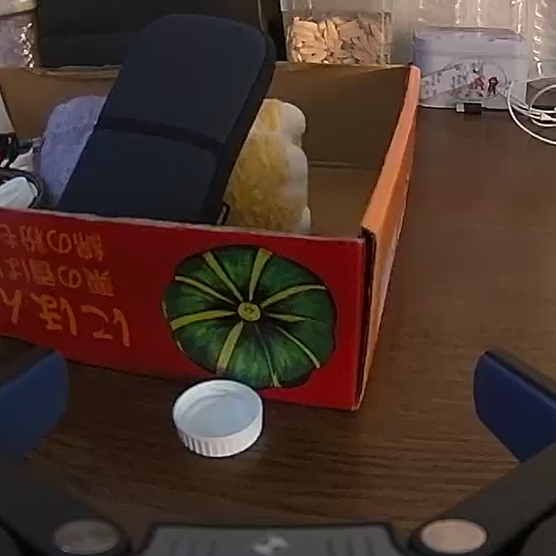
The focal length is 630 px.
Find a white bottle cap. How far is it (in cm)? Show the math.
Position in the image: (217, 417)
Opposite edges: (172, 419), (263, 419)
Size in the image = 263 − 172 = 91 px
Actual size ≈ 3.1 cm
Distance = focal length × actual size ÷ size in the image = 630 × 3.1 ÷ 91 = 21.5 cm
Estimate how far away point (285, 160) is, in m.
0.293
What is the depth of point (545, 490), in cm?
6.3
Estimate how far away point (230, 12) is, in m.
0.574
